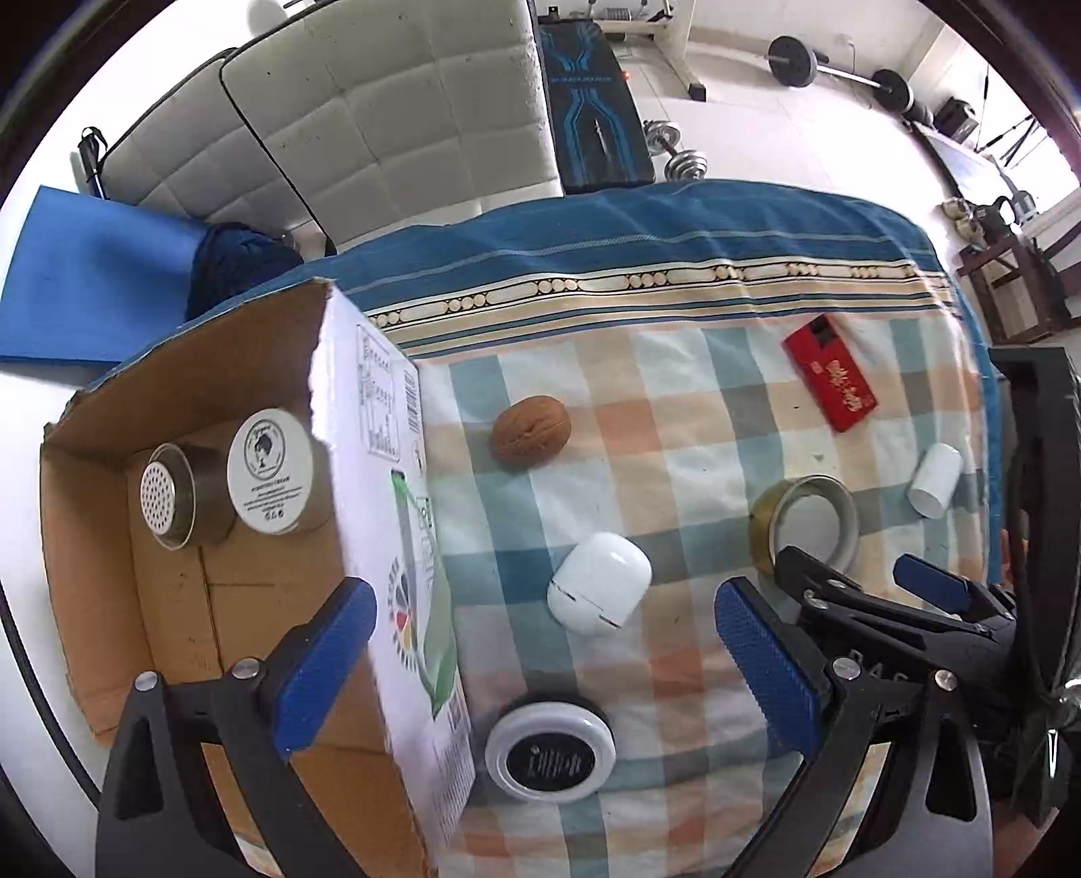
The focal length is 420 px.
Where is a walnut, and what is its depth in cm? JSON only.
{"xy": [532, 431], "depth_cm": 20.2}
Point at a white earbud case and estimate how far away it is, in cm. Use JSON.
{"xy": [598, 591], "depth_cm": 19.8}
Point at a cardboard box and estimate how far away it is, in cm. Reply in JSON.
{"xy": [379, 514], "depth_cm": 14.3}
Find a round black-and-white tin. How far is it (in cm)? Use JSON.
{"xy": [551, 757], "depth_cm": 18.7}
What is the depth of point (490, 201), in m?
0.569
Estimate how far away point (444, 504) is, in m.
0.222
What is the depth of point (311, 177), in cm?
43.0
